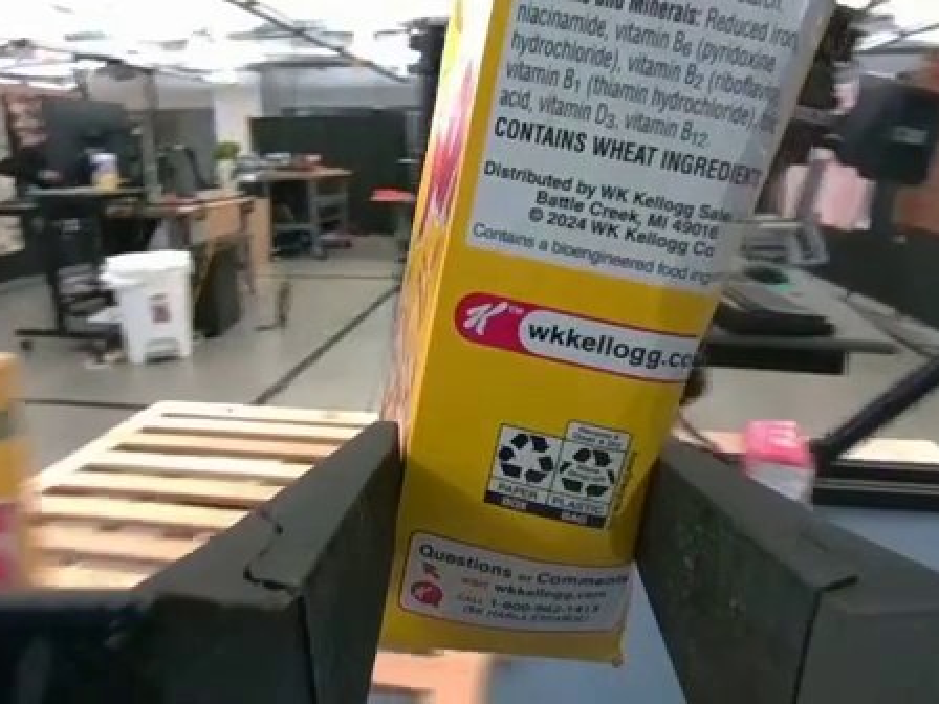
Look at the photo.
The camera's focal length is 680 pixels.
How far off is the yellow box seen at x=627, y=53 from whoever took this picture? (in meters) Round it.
About 0.08 meters.
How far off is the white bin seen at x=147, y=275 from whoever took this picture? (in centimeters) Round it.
About 370 centimeters.
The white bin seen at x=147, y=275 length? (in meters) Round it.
About 0.60 meters.
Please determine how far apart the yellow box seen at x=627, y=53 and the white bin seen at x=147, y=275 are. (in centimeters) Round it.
About 400 centimeters.
